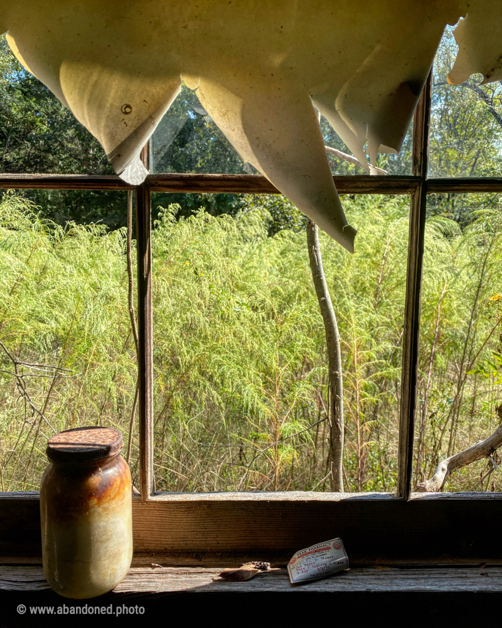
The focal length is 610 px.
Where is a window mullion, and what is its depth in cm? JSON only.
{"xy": [413, 292], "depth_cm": 66.8}
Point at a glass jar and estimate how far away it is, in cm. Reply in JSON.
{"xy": [85, 513], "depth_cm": 60.6}
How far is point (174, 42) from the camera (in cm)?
47.9
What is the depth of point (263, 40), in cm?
47.9
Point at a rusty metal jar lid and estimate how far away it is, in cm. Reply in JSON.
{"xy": [84, 444], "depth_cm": 61.9}
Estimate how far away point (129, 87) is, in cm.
48.5
